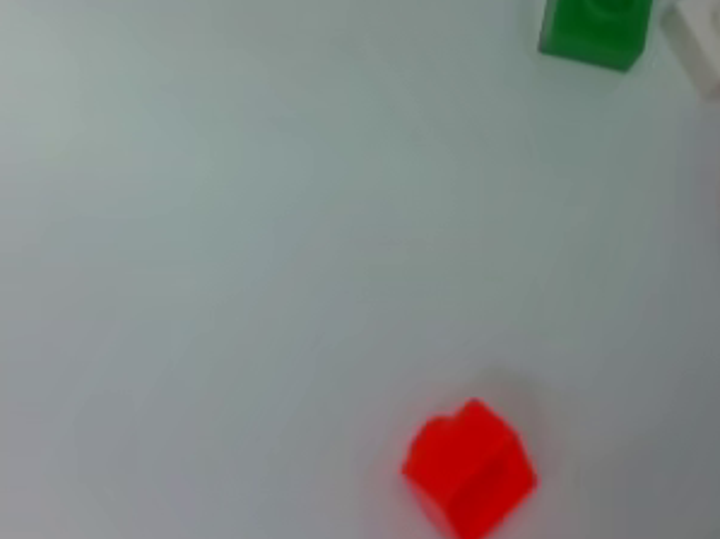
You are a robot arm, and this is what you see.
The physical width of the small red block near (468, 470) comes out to 19 millimetres.
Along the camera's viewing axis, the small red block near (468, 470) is 218 millimetres out.
